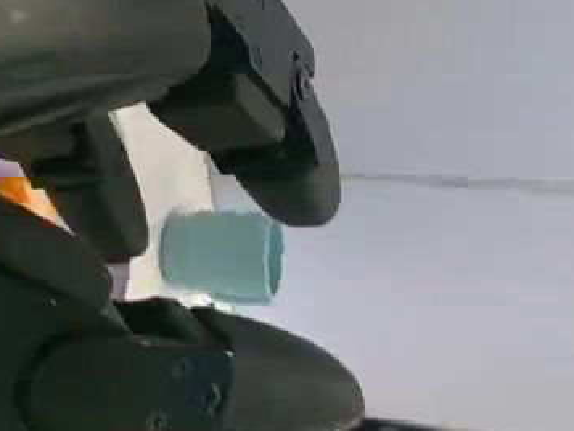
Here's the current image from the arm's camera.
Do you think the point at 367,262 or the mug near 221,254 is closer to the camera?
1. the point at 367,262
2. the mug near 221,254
2
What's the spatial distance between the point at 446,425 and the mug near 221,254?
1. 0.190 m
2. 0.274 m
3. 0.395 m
3
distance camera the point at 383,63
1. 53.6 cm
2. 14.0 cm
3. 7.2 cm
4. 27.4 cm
1
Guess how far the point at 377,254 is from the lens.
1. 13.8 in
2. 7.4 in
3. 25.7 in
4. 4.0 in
3
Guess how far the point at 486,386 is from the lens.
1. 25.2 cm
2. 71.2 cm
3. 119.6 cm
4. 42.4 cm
2
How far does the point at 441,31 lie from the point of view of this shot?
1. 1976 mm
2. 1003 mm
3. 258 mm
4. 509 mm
4
